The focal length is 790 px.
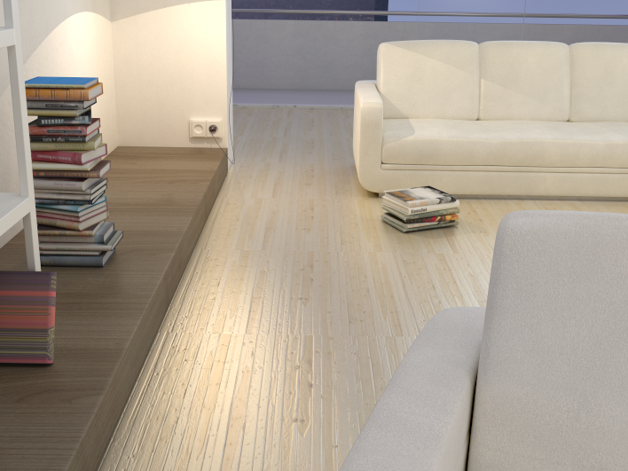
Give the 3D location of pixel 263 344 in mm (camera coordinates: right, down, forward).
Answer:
(-175, 381, 2763)

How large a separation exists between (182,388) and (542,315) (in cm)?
143

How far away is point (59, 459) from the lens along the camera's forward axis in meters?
1.83

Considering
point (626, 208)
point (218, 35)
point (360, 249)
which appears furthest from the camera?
point (218, 35)

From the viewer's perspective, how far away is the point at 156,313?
2802 mm

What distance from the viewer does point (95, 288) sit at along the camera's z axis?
2790mm

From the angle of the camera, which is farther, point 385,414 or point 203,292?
point 203,292

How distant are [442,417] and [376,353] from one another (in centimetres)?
147

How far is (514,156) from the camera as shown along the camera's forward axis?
4487 millimetres

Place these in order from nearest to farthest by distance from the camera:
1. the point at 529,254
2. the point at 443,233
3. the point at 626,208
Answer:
the point at 529,254 < the point at 443,233 < the point at 626,208

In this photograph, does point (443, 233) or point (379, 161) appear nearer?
point (443, 233)

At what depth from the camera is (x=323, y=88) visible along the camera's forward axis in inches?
339

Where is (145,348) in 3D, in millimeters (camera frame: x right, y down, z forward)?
(-560, 375, 2632)

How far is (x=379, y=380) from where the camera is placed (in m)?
2.54

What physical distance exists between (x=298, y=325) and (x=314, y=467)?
87cm

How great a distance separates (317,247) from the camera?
3.74 meters

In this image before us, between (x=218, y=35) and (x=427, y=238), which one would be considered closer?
(x=427, y=238)

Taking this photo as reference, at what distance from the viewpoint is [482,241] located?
12.7 feet

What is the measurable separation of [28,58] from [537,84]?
3.07 metres

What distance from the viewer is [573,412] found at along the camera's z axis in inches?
51.2

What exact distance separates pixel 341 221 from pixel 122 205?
113 cm

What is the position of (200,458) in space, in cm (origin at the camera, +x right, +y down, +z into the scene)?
(-30, 59, 212)

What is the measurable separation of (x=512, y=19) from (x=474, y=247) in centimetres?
425
